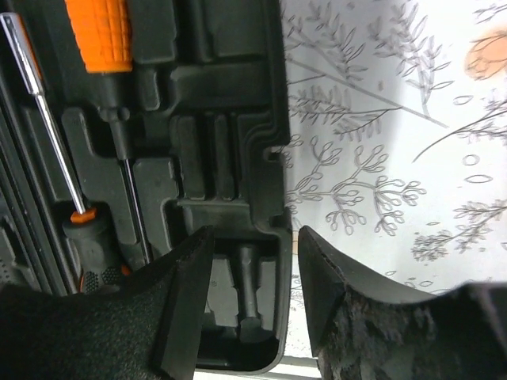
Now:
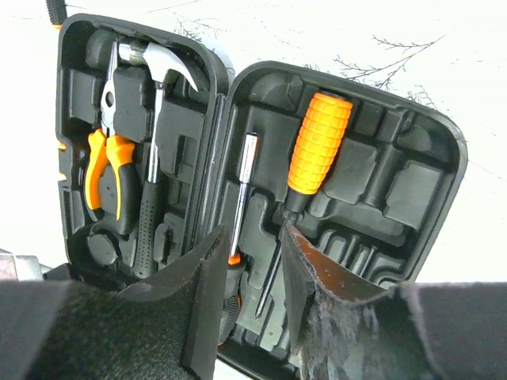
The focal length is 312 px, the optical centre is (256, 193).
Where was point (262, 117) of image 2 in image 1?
out of view
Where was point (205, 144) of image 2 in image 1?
out of view
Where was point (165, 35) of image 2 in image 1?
out of view
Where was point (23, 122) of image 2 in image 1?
out of view
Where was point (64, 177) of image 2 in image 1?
out of view
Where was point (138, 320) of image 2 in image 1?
on the gripper
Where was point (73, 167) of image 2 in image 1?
out of view
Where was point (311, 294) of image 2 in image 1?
on the gripper
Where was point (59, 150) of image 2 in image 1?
out of view
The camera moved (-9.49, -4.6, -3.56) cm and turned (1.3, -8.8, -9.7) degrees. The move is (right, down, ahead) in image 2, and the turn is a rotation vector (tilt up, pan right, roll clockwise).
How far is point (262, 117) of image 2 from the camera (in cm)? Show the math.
Same point in image 1: out of view, so can't triangulate
Estimated depth: about 20.9 cm
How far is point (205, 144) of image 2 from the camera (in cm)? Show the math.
Same point in image 1: out of view, so can't triangulate
Estimated depth: about 21.3 cm
